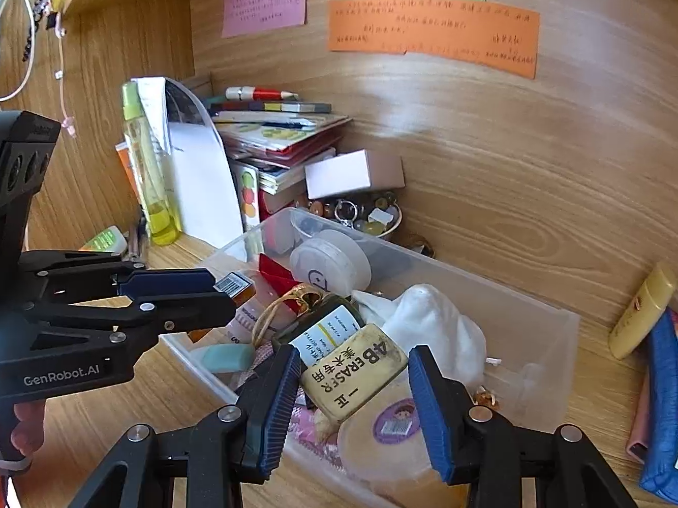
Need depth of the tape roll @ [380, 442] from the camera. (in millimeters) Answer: About 130mm
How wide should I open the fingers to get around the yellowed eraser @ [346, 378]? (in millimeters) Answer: About 24mm
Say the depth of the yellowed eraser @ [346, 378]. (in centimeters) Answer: About 11.7cm
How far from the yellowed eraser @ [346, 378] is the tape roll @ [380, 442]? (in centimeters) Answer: About 4.2cm
